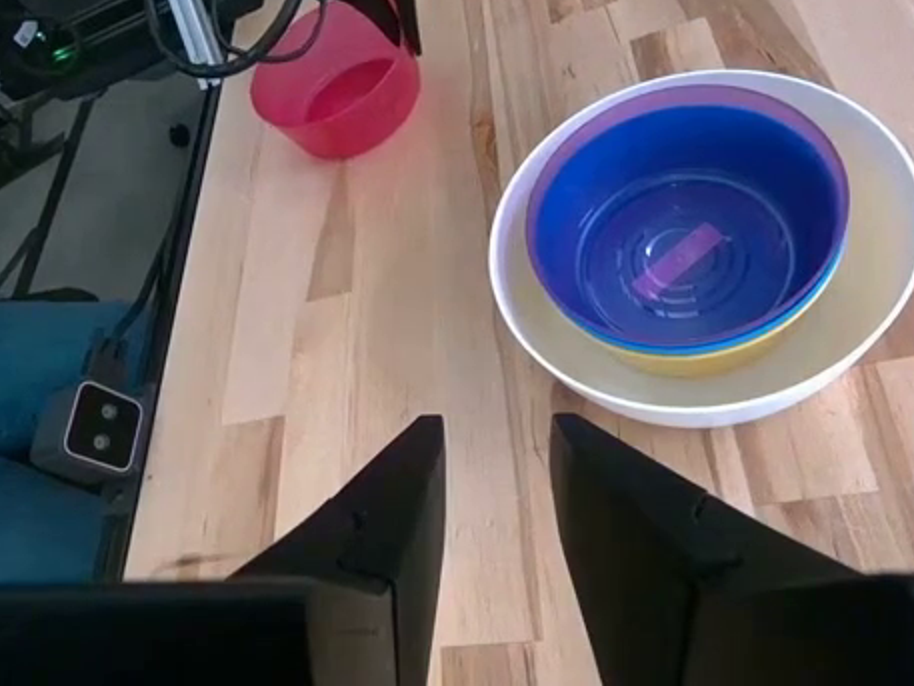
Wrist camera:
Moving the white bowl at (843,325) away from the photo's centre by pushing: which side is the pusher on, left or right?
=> left
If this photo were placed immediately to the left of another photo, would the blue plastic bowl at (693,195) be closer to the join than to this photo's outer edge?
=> yes
